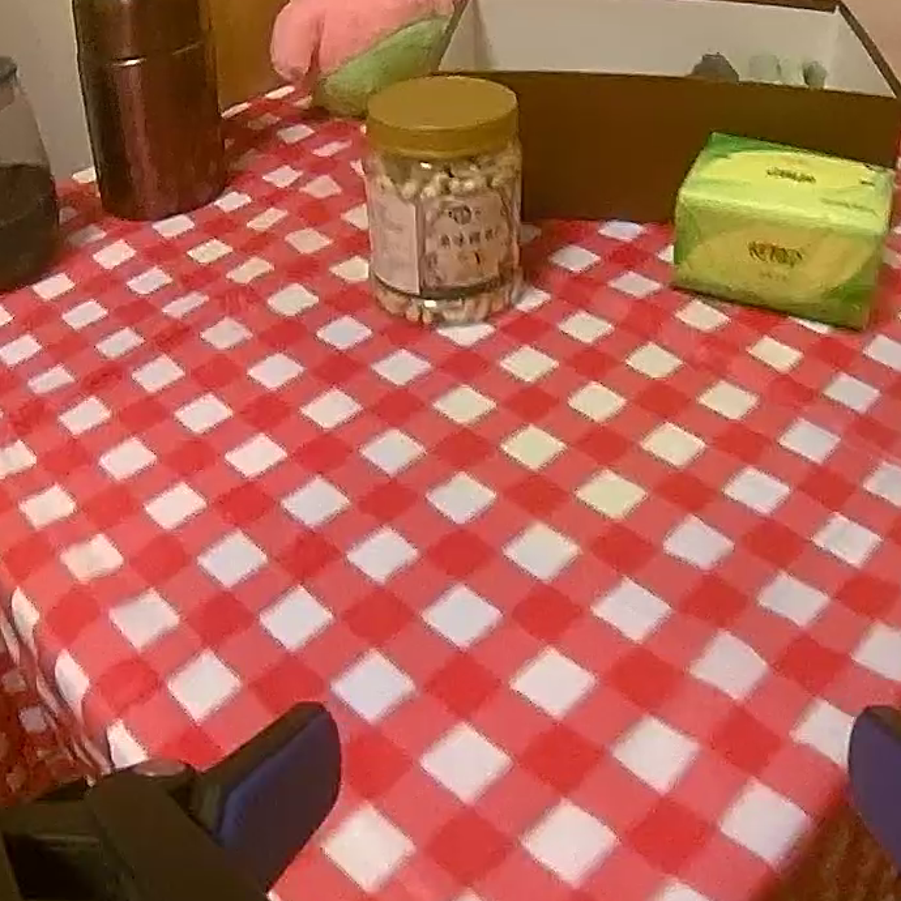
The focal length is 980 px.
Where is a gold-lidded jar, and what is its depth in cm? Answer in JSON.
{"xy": [443, 136], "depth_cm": 53.1}
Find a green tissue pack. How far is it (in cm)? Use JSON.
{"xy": [769, 225], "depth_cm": 58.4}
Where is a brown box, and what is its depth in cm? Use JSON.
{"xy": [618, 119], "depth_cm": 64.7}
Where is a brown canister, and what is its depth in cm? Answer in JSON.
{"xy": [146, 54], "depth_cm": 62.3}
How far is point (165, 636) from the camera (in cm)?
42.1
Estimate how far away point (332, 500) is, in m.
0.493
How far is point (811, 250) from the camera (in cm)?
58.7
